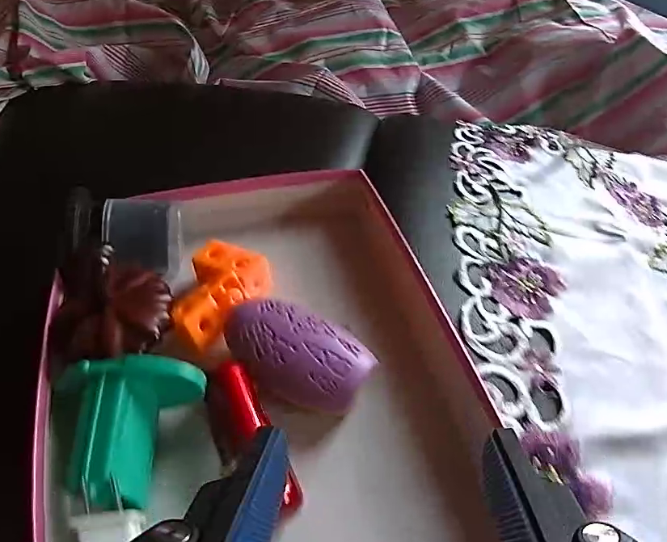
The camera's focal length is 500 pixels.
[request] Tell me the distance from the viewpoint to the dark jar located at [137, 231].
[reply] About 0.250 m.
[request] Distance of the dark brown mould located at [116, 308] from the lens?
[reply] About 0.211 m.
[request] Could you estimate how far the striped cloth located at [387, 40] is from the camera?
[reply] About 0.606 m.
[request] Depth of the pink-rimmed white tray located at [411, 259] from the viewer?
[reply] About 0.259 m.
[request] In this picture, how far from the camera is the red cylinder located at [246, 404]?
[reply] About 0.199 m.
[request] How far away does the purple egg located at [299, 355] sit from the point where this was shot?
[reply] About 0.213 m.
